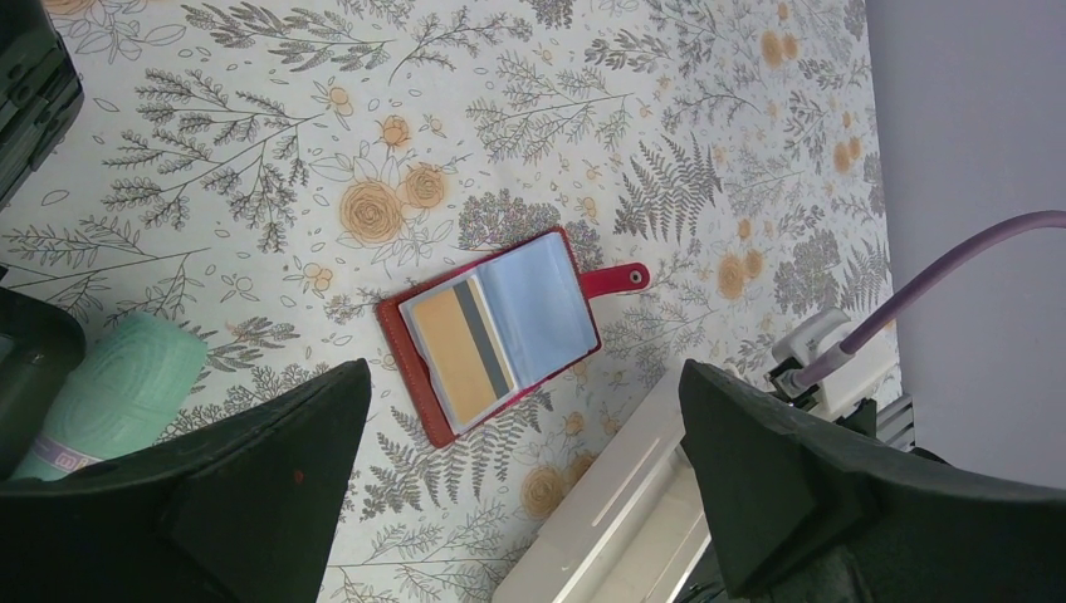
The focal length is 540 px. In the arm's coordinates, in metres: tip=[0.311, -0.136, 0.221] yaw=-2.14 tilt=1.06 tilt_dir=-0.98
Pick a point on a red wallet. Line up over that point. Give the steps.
Red wallet: pixel (620, 279)
Where the gripper would land: (328, 353)
Gap right in the image ≈ 0.213 m
Gap up in the image ≈ 0.055 m
Image right, in the arm's axes = (cos(yaw), sin(yaw)) = (cos(-2.14), sin(-2.14)) = (-0.539, -0.842)
Image up, in the arm's axes = (-sin(yaw), cos(yaw)) = (0.842, -0.539)
Move = gap right × image right + gap up × image up = 0.213 × (-0.539, -0.842) + 0.055 × (0.842, -0.539) = (-0.068, -0.209) m
Goal = tip + move = (0.311, -0.136) + (-0.068, -0.209) = (0.243, -0.345) m
Distance to move = √((-0.068)² + (-0.209)²) = 0.220 m
Lined up already (within 0.02 m)? 0.220 ≥ 0.02, so no
